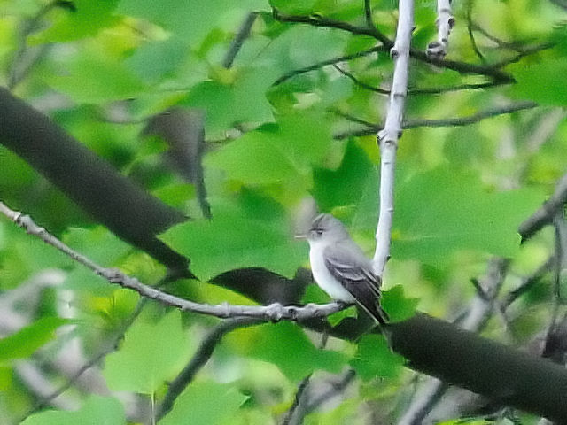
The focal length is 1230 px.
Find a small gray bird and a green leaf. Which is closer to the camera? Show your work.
Small gray bird: at (343, 266), depth: about 125.7 cm
Green leaf: at (457, 216), depth: about 108.2 cm
Compare the depths: 108.2 < 125.7
Closer: green leaf
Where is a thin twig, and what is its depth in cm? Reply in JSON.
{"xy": [413, 52], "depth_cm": 121.1}
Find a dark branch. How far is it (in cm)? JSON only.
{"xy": [442, 121], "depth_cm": 143.6}
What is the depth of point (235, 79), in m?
1.176
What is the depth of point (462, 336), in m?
1.314
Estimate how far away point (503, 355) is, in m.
1.330
